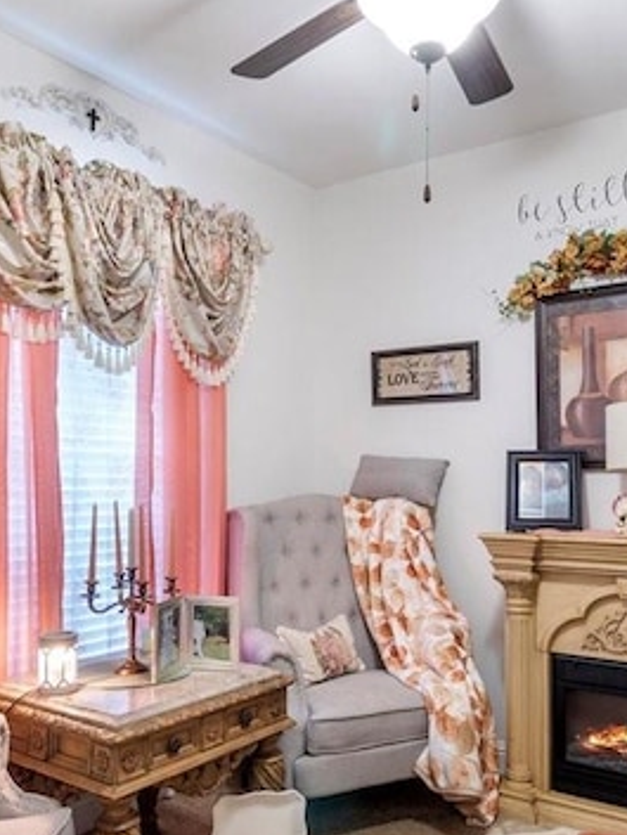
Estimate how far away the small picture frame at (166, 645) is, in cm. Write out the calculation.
Endpoints: (168, 598), (168, 681)
Physical span ≈ 25.4 cm
Span in the image = 681 − 598 = 83 px
Focal length ≈ 740 px
Depth = focal length × physical span / span in the image = 740 × 25.4 / 83 = 226.5 cm
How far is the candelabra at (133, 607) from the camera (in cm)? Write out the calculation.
Endpoints: (132, 566), (132, 676)
Physical span ≈ 34.7 cm
Span in the image = 676 − 566 = 110 px
Depth = focal length × physical span / span in the image = 740 × 34.7 / 110 = 233.4 cm
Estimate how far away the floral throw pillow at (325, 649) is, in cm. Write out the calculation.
Endpoints: (287, 654), (354, 637)
Physical span ≈ 26.6 cm
Span in the image = √((354 − 287)² + (654 − 637)²) = 69 px
Depth = focal length × physical span / span in the image = 740 × 26.6 / 69 = 285.3 cm
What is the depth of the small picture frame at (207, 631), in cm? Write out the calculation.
Endpoints: (211, 595), (211, 666)
Physical span ≈ 22.9 cm
Span in the image = 666 − 595 = 71 px
Depth = focal length × physical span / span in the image = 740 × 22.9 / 71 = 238.7 cm
